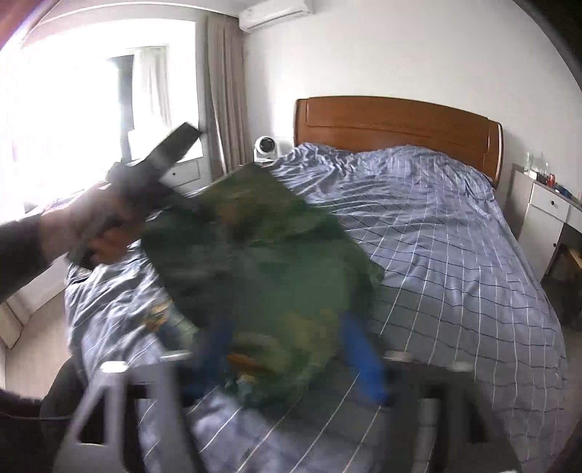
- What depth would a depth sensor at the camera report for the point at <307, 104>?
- Measured from the camera, the point at <307, 104> is 1.72 meters away.
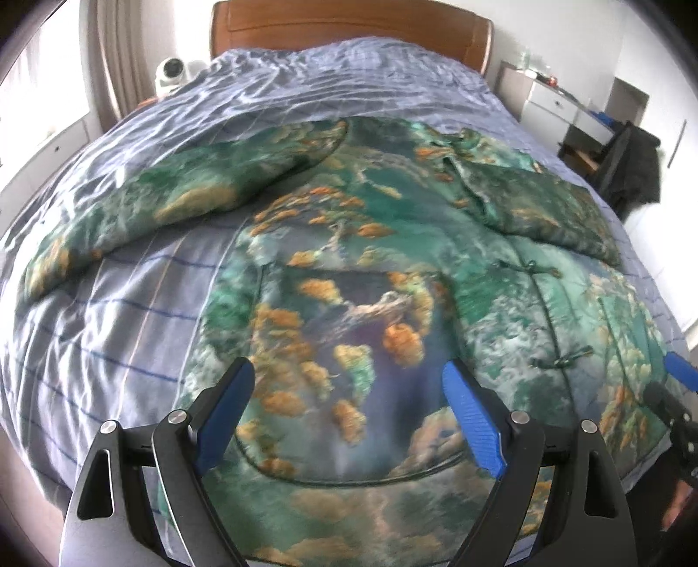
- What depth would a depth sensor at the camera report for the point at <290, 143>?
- Measured from the camera, the point at <290, 143> is 0.33 meters away.
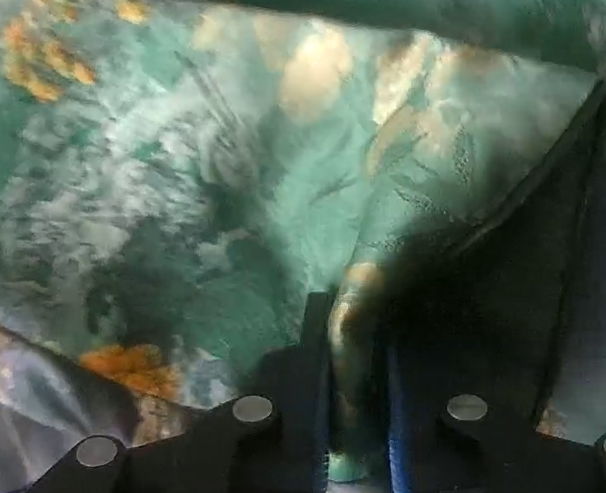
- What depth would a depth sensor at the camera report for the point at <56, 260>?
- Measured from the camera, the point at <56, 260> is 0.15 meters away.
